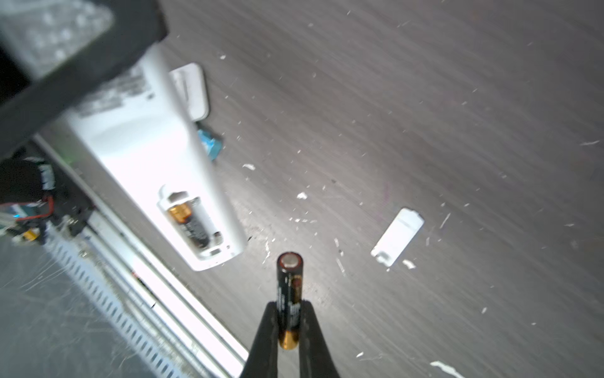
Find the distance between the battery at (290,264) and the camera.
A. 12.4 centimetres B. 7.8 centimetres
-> B. 7.8 centimetres
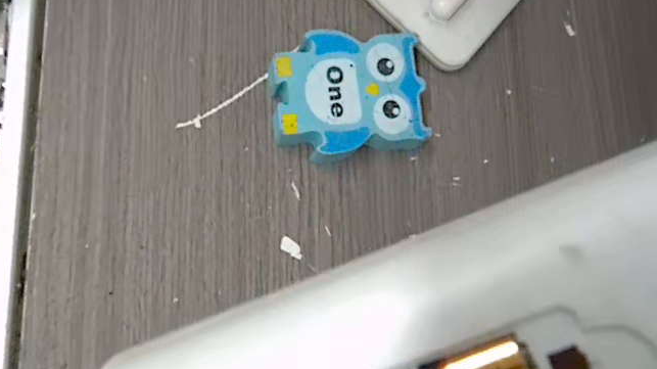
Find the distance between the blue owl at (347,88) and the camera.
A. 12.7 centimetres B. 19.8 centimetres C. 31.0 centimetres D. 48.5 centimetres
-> C. 31.0 centimetres
